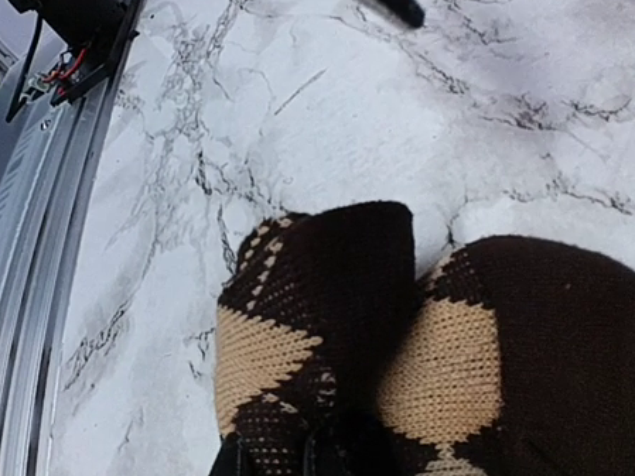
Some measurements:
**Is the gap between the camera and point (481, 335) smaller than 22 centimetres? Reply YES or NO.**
YES

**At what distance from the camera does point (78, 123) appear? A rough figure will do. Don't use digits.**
thirty centimetres

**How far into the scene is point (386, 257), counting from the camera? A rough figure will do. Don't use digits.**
ten centimetres

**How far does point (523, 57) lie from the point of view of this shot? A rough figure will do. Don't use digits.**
fifteen centimetres

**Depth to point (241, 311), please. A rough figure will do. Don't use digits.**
ten centimetres

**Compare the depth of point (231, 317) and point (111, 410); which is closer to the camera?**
point (231, 317)

